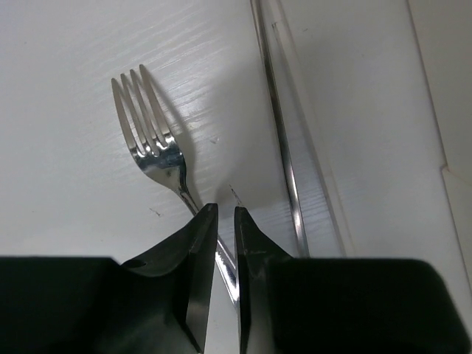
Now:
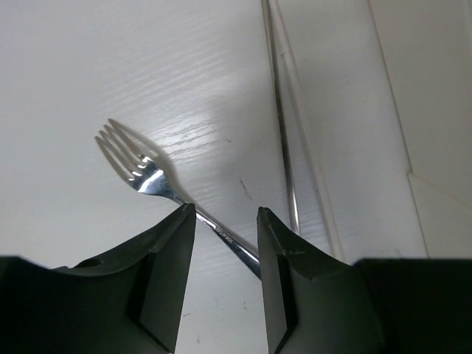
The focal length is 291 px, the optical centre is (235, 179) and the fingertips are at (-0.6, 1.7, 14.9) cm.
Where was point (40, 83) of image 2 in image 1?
out of view
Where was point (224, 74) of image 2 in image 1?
[210, 51]
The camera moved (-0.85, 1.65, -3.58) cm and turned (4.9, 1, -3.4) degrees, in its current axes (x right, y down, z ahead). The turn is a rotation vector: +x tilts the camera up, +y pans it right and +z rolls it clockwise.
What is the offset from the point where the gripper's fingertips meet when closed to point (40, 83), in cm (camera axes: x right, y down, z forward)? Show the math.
Match in image 1: out of view, so can't triangulate
Depth ≈ 17.9 cm
Right of the camera ≈ -12.2 cm
Down from the camera ≈ -6.0 cm
Offset = (right, down, depth) − fingertips = (-12.2, -6.0, 17.9) − (-0.6, 1.7, 14.9) = (-11.6, -7.7, 3.0) cm
Would the fingertips close on that exact spot? no
